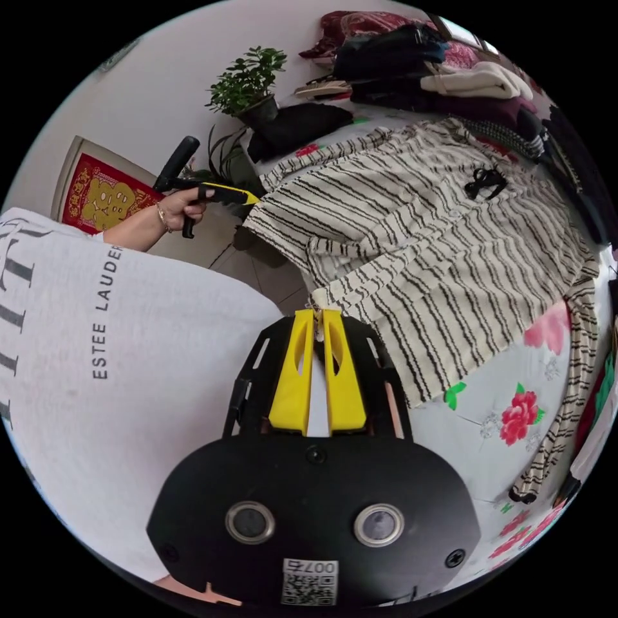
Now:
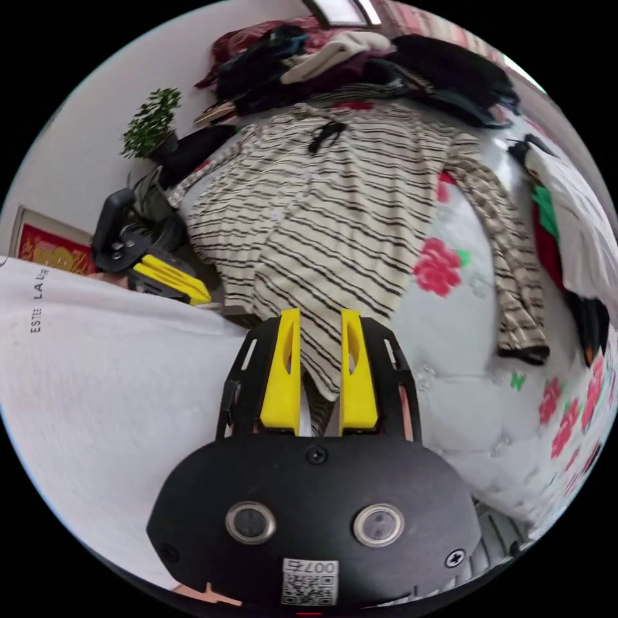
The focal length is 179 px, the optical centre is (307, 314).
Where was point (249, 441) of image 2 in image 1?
on the gripper
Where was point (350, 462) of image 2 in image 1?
on the gripper
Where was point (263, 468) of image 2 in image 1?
on the gripper
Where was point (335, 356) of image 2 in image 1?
hidden
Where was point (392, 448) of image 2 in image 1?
on the gripper
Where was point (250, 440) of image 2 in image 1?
on the gripper
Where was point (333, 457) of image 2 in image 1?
on the gripper
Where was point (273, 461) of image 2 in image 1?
on the gripper
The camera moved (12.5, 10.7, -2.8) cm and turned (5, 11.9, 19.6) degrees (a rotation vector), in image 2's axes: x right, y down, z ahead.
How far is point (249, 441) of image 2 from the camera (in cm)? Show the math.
Same point in image 1: it moves with the camera, so can't triangulate
Depth by eye ≈ 4.7 cm
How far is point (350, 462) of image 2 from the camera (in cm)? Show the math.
Same point in image 1: it moves with the camera, so can't triangulate
Depth by eye ≈ 4.1 cm
